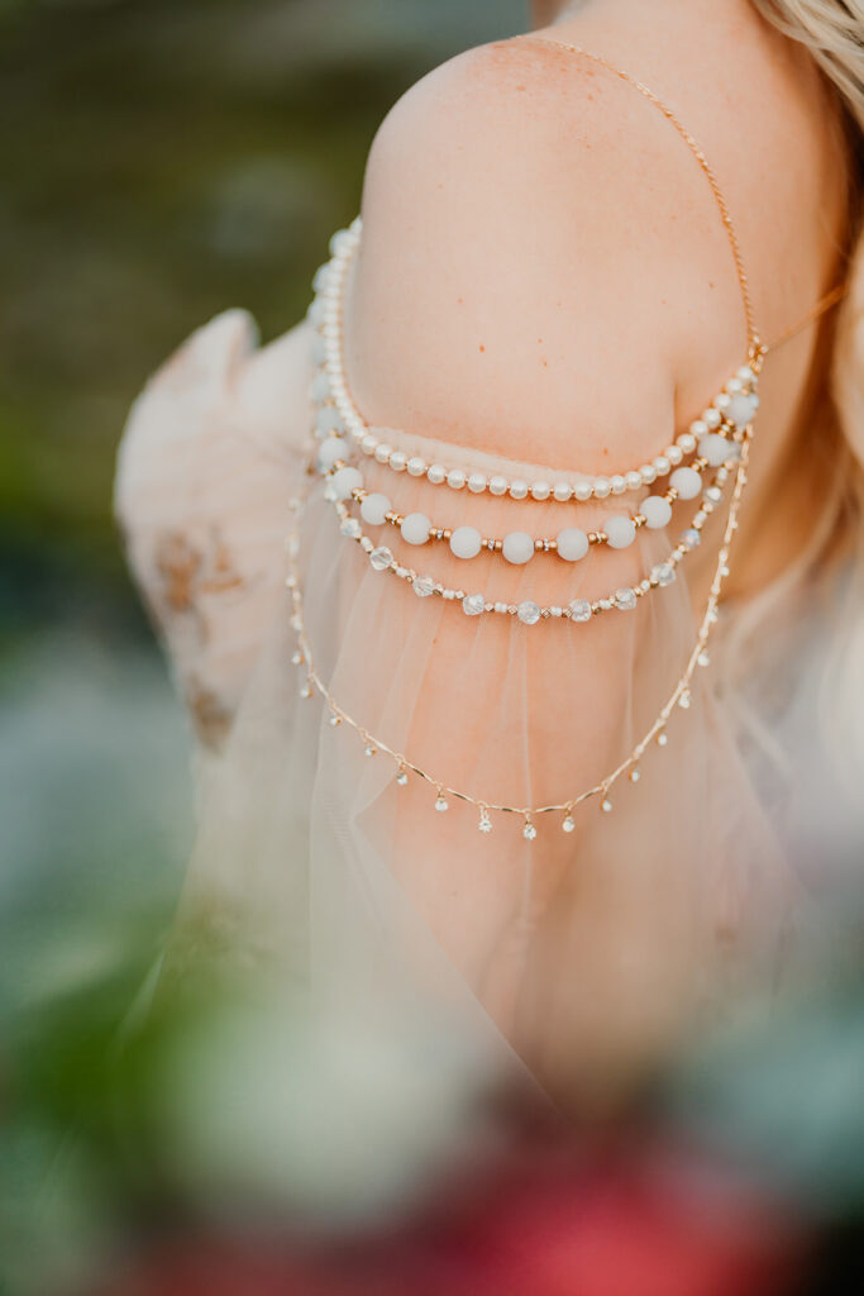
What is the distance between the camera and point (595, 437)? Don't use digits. Forty-three centimetres
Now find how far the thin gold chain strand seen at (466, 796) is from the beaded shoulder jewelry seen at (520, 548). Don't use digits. Eight centimetres
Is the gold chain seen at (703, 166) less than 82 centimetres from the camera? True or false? True
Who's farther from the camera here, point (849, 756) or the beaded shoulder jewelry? Point (849, 756)
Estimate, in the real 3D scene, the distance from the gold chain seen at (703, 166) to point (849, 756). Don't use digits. Twenty-six centimetres
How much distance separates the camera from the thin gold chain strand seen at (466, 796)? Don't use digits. Forty-six centimetres
